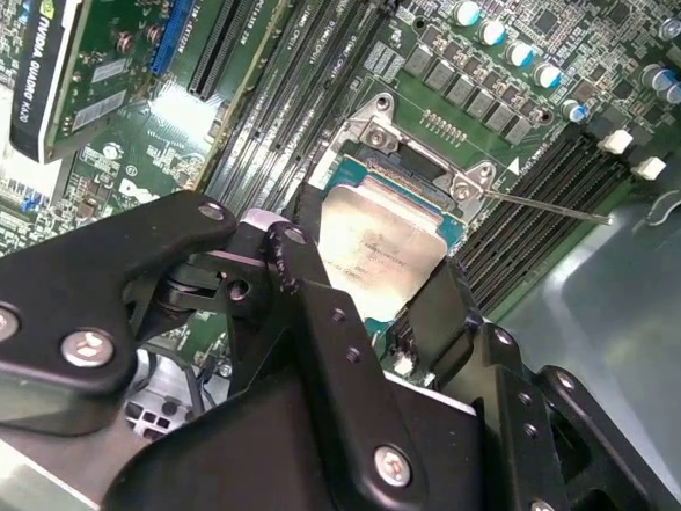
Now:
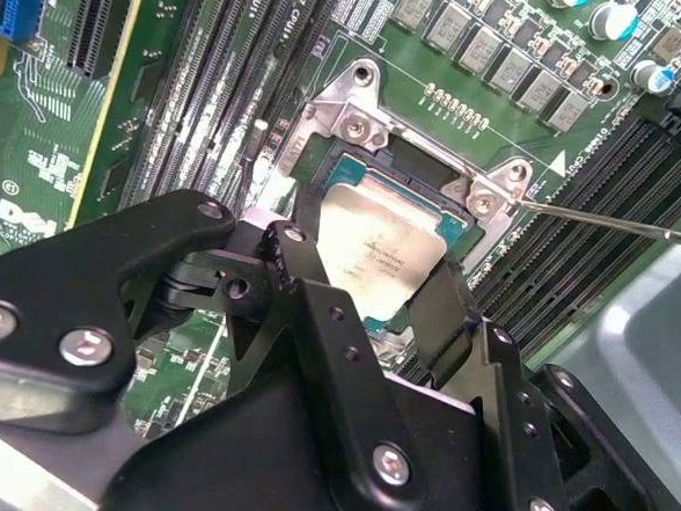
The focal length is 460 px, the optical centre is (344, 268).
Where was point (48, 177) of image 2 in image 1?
[159, 164]
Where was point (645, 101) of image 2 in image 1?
[570, 126]
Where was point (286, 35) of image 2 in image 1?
[333, 75]
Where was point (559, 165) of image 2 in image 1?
[515, 167]
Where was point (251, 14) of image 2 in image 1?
[311, 61]
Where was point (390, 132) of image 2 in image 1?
[400, 141]
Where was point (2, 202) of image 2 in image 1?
[124, 180]
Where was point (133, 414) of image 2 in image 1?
[195, 346]
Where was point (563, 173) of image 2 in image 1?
[517, 172]
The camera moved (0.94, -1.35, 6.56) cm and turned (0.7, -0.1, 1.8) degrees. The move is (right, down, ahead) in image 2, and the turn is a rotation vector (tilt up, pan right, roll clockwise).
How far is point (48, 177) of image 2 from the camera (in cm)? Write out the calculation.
In image 1: (159, 164)
Lens distortion: small
Without the rotation = (159, 164) rotated by (-0.7, 0.1, -1.8) degrees = (157, 176)
Disparity in x = 157 - 48 = 109 px
Pixels from centre = 157 - 344 = -187 px
Depth = (focal length * move right - pixels from centre * move ahead) / disparity = (460 * 0.94 - (-187) * 6.56) / 109 = (432.4 - (-1226.72)) / 109 = 1659.12 / 109 = 15.2 cm
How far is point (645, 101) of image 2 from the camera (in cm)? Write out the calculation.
In image 1: (570, 126)
Lens distortion: small
Without the rotation = (570, 126) rotated by (-0.7, 0.1, -1.8) degrees = (566, 125)
Disparity in x = 566 - 645 = -79 px
Pixels from centre = 566 - 344 = 222 px
Depth = (focal length * move right - pixels from centre * move ahead) / disparity = (460 * 0.94 - 222 * 6.56) / (-79) = (432.4 - 1456.32) / (-79) = -1023.92 / (-79) = 13.0 cm
